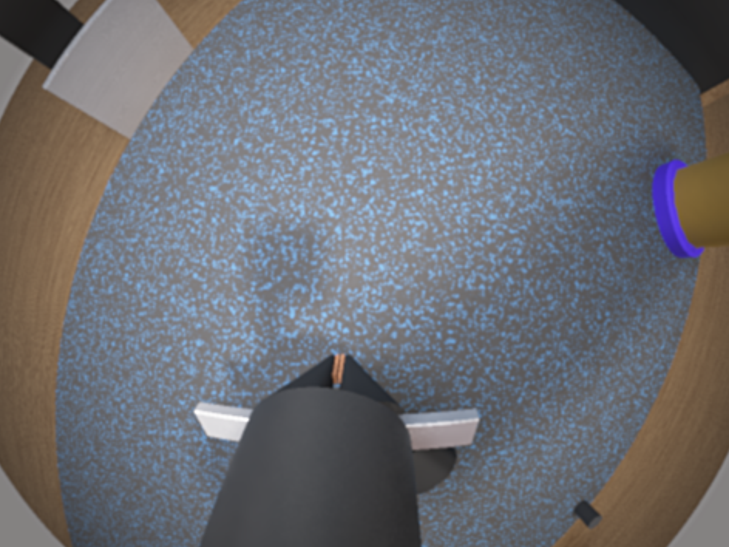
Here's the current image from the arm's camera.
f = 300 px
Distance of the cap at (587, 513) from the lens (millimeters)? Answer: Approximately 145 mm.
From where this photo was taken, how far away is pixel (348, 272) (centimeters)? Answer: Approximately 16.7 cm.
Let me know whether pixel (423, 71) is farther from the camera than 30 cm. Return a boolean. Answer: False
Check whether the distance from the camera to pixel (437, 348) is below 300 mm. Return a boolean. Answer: True
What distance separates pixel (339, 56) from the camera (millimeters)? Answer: Approximately 169 mm.
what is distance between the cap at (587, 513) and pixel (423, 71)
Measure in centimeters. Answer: Approximately 37.7 cm.
